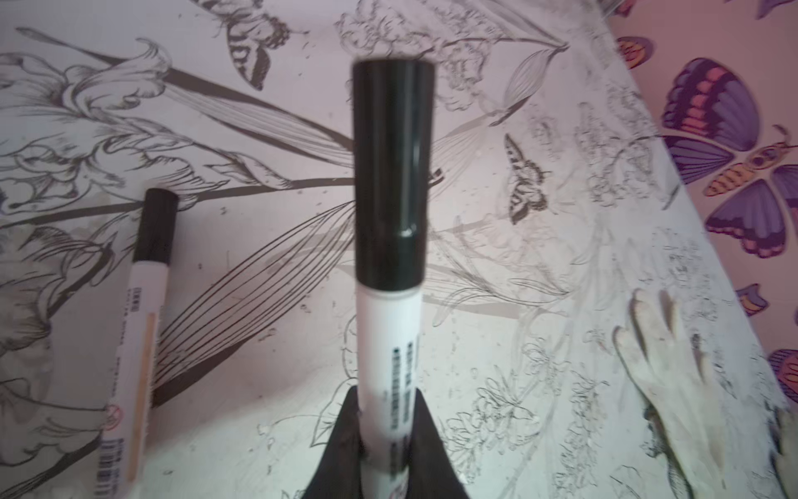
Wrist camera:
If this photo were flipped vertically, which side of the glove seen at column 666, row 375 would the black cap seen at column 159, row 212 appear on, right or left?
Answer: left
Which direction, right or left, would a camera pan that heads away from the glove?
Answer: left
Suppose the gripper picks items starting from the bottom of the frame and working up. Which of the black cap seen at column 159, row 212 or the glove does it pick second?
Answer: the black cap
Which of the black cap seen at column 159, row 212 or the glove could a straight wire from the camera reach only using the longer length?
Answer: the glove
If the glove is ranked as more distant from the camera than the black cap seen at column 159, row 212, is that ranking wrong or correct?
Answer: correct
